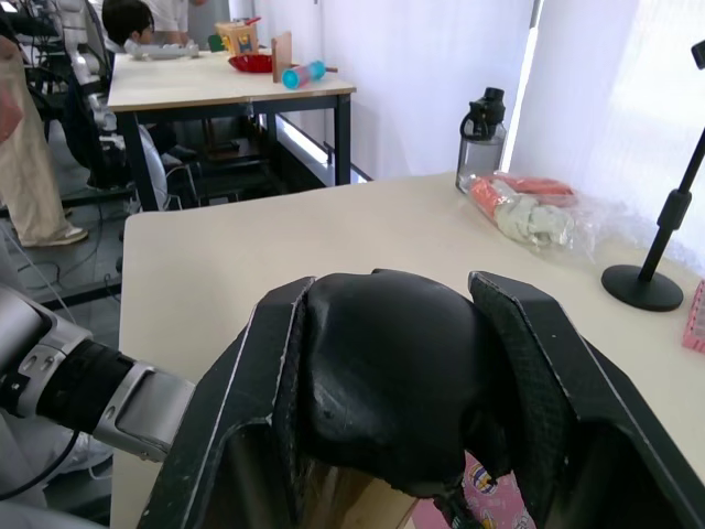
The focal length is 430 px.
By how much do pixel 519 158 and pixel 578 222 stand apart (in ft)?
1.113

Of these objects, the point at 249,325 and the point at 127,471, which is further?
the point at 127,471

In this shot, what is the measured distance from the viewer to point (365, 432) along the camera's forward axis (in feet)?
0.202

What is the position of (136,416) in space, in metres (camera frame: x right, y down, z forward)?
(-0.155, 0.112, 0.305)

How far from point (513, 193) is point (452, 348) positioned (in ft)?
2.392

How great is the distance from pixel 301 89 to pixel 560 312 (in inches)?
61.21

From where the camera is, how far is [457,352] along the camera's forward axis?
0.071 meters

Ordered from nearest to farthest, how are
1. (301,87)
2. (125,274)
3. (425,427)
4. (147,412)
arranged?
1. (425,427)
2. (147,412)
3. (125,274)
4. (301,87)

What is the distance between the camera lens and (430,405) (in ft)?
0.209

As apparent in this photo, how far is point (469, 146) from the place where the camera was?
0.826 metres

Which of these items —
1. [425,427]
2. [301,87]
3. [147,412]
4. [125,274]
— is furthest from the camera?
[301,87]

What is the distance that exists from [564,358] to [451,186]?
0.872 metres

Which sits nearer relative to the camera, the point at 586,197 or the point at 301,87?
the point at 586,197

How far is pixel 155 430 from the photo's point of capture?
0.305m

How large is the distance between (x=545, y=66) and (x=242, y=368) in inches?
38.32

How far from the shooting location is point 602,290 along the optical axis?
59.4 cm

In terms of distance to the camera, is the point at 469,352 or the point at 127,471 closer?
the point at 469,352

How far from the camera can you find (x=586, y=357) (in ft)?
0.202

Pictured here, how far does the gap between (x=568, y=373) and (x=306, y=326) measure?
0.042m

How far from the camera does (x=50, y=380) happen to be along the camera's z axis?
294mm

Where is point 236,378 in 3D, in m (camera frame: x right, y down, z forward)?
(-0.016, 0.017, 0.060)

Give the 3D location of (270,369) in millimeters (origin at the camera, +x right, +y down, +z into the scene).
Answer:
(-12, 16, 61)

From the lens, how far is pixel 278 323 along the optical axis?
2.72 inches
